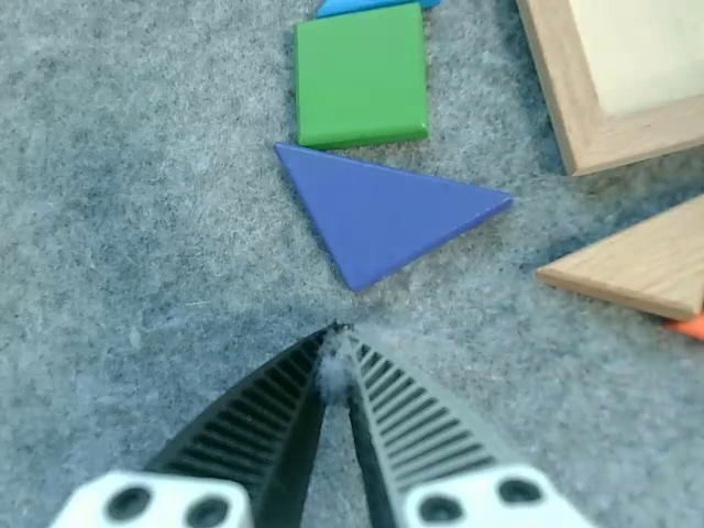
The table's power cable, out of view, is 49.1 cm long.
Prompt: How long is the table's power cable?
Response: 49.1 cm

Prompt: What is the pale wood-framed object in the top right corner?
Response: Part of a wooden tray or frame

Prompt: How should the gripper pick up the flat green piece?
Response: Close the fingers gently on two opposite sides and lift it straight up.

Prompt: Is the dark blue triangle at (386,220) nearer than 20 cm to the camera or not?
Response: yes

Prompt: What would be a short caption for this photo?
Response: Gripper above colourful wooden shapes

